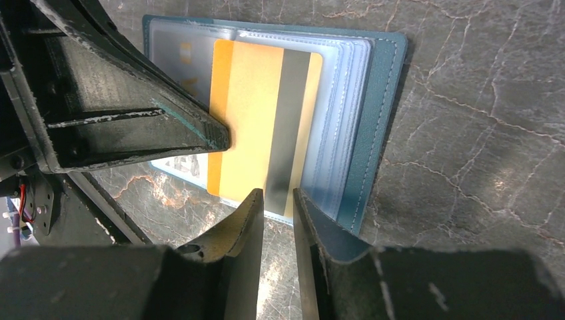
- What's the remaining forward stroke to the stitched slate-blue holder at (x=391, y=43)? I need it in centimetres.
- 3.8 centimetres
- In this picture, the stitched slate-blue holder is left of the gripper or right?
- right
